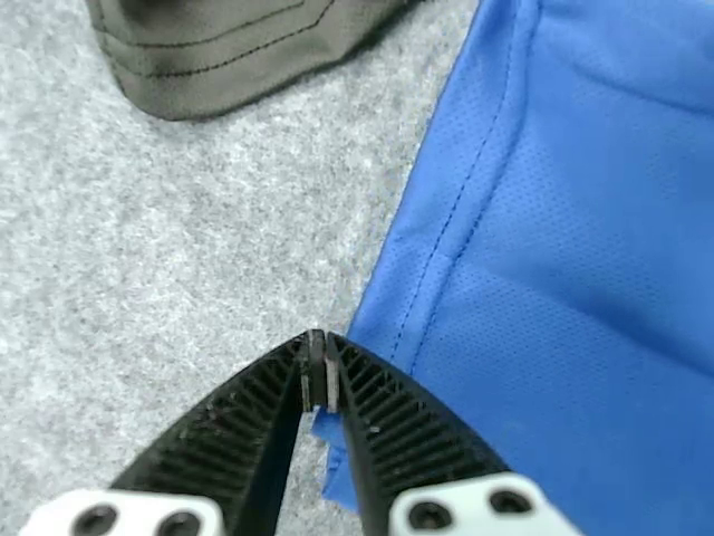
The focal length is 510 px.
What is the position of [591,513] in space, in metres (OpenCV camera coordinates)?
(0.062, 0.063, 0.128)

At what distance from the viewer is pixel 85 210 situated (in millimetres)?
136

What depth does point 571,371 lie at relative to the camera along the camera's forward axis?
12.6 centimetres

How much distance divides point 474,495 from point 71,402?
0.372ft

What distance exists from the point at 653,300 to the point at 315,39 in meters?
0.10

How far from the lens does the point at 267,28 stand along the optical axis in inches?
5.03

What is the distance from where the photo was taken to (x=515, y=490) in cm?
7.5

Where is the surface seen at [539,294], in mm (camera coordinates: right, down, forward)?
(48, 8, 125)

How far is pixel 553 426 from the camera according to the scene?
127 millimetres

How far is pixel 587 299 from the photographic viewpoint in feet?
0.41

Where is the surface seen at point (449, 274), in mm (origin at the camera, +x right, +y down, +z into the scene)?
(26, 3, 126)

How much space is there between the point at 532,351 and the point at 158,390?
0.10 metres

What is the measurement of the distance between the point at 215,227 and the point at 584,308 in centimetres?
9.5

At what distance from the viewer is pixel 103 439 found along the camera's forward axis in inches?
5.46

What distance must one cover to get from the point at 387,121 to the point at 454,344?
0.194 ft

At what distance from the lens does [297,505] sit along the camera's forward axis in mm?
135

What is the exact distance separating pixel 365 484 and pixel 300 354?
4.0 centimetres

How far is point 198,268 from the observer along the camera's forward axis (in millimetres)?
135
